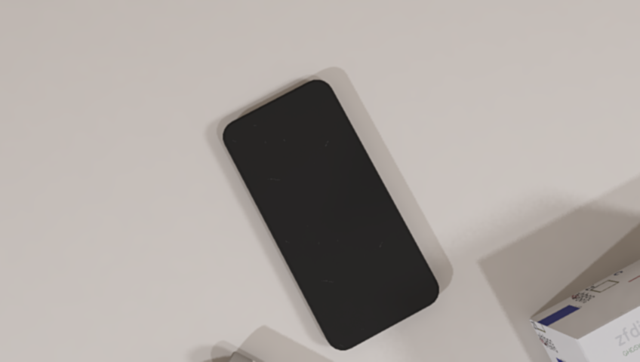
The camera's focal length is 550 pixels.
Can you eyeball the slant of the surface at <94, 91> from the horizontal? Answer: 0°
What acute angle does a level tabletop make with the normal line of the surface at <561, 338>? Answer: 0°
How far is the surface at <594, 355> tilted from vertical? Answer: 90°
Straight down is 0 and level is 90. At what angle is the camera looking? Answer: 5°
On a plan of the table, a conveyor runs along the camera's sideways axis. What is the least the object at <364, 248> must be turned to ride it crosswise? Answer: 28°
